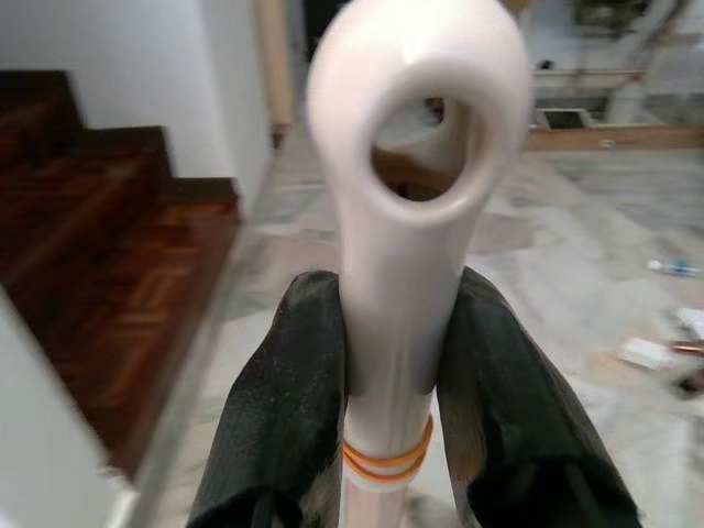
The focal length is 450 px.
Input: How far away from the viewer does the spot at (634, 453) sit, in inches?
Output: 33.7 in
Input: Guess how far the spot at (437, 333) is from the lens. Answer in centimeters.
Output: 7.8 cm
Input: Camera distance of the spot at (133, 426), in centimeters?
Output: 76.4 cm
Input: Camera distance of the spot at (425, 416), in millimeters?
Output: 101 mm
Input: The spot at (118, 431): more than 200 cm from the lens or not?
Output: Nope
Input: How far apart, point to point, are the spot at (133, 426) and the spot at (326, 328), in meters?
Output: 0.833 m
